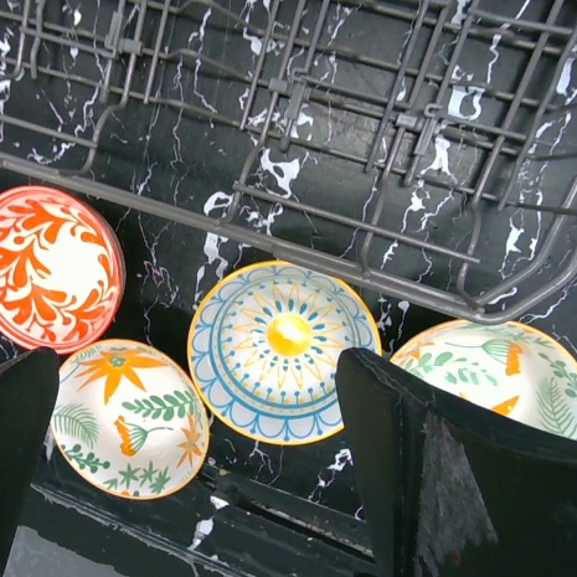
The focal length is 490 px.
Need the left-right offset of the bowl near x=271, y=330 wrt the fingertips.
right 4.4 cm
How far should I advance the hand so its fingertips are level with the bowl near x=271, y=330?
approx. 12.4 cm
